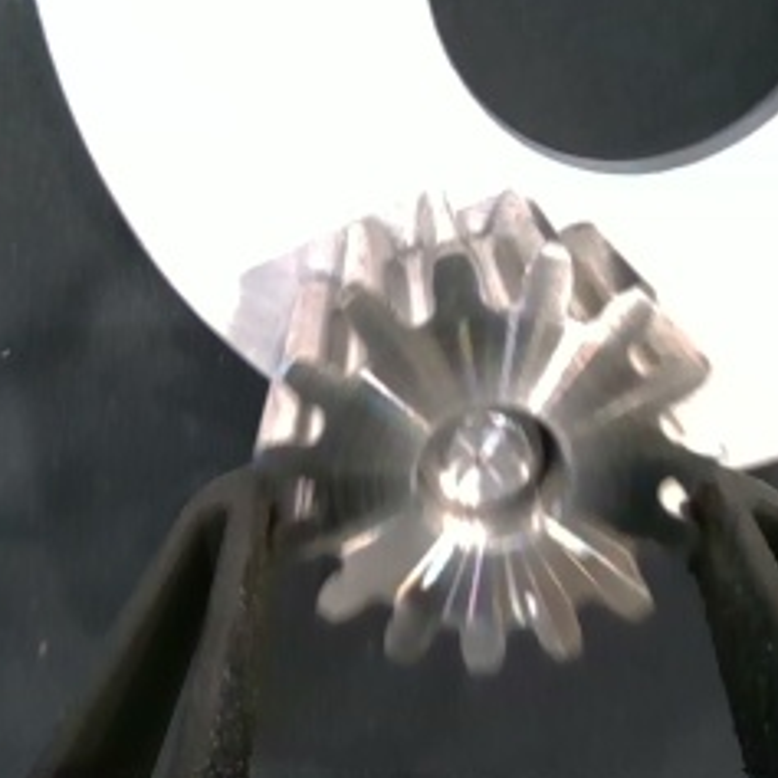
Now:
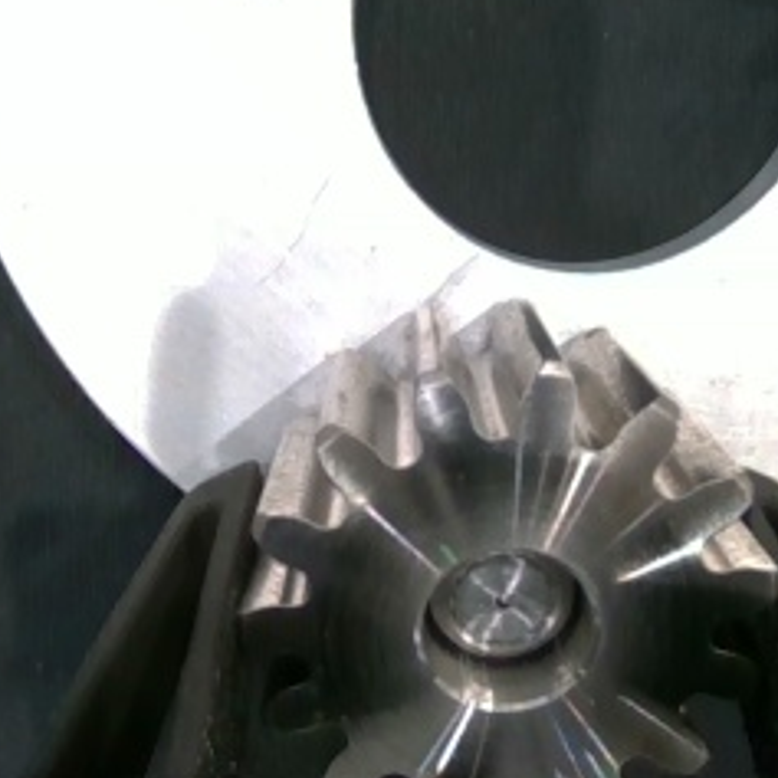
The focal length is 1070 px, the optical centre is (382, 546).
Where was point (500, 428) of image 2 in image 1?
[501, 298]
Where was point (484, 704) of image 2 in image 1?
[461, 544]
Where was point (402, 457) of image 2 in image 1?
[415, 315]
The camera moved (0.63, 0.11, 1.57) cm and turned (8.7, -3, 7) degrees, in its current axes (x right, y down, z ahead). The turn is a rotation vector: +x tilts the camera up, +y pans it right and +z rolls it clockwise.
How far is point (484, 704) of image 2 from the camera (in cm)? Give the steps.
In image 1: (461, 544)
Lens distortion: small
Corrected for the turn = (461, 544) rotated by (-8.7, 3, -7) degrees = (528, 694)
Shift in x = 528 - 484 = 44 px
Pixels from centre = 528 - 382 = 146 px
Depth = (focal length * move right - pixels from centre * move ahead) / shift = (1070 * 0.63 - 146 * 1.57) / 44 = (674.1 - 229.22) / 44 = 444.88 / 44 = 10.1 cm
